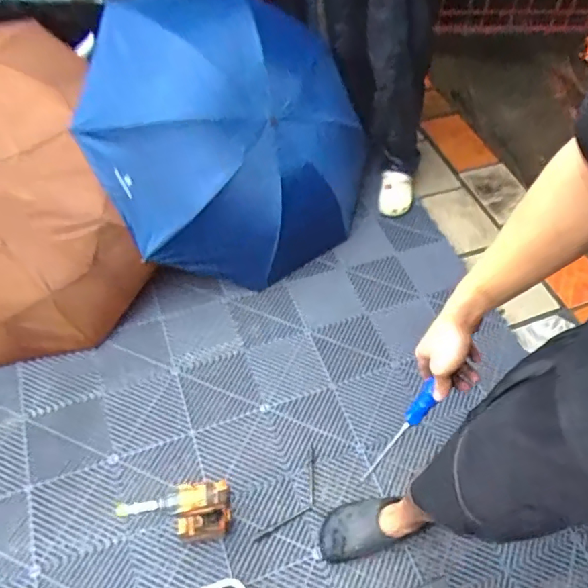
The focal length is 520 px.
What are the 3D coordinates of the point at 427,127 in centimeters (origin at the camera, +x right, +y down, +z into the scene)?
(56.6, -69.4, 217.7)

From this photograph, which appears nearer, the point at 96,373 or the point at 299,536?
the point at 299,536

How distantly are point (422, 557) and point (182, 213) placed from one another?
1053 mm

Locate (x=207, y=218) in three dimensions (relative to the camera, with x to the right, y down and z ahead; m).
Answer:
(-0.233, -0.204, 1.466)

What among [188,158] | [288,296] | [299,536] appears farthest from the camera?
[288,296]

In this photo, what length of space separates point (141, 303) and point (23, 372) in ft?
1.195

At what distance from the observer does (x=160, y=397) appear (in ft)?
4.738

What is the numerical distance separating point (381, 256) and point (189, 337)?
68.5 cm

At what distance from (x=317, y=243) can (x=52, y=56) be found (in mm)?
882

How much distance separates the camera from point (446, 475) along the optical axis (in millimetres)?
1197

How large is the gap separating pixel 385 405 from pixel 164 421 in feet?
1.976

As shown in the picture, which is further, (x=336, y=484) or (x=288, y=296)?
(x=288, y=296)

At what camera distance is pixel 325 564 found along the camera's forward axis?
114.6 cm

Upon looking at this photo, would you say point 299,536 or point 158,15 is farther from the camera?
point 158,15

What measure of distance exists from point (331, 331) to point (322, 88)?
2.287ft

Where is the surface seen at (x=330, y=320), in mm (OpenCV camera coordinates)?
(117, 85, 1587)

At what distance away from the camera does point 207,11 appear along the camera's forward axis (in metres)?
1.468

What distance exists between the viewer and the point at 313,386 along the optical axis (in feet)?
4.738

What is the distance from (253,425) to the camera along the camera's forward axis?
1380 mm

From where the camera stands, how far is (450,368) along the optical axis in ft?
2.038

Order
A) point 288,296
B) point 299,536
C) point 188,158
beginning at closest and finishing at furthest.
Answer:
point 299,536, point 188,158, point 288,296

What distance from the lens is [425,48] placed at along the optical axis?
153.2 centimetres

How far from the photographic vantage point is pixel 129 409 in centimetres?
141.4
